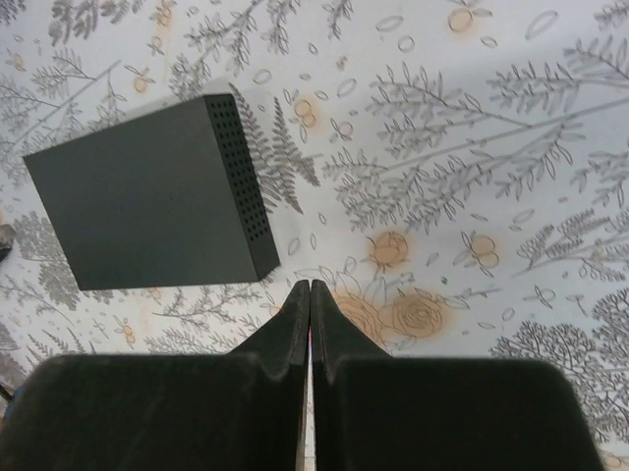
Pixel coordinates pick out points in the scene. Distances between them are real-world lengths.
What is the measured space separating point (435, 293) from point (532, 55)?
0.113m

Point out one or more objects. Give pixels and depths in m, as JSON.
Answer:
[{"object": "switch", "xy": [142, 201], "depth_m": 0.221}]

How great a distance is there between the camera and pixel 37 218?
1.018 ft

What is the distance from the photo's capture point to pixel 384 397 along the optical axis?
0.104 ft

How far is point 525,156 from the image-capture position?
161 millimetres

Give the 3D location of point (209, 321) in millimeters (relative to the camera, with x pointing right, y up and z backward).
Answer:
(-74, -57, -272)

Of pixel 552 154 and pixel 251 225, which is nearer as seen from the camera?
pixel 552 154

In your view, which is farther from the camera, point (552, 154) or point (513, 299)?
point (513, 299)

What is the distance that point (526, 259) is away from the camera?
17.5 centimetres

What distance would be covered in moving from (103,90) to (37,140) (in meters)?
0.084

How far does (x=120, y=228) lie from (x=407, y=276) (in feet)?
0.572

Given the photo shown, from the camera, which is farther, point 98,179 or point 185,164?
point 98,179

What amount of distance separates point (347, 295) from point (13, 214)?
0.975ft

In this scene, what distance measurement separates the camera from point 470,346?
0.658ft

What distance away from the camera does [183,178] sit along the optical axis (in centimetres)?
20.4

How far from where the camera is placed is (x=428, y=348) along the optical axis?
21.1cm

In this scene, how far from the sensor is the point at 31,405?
0.103 ft

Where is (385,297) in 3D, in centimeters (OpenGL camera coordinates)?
(3.8, -3.2, -21.0)
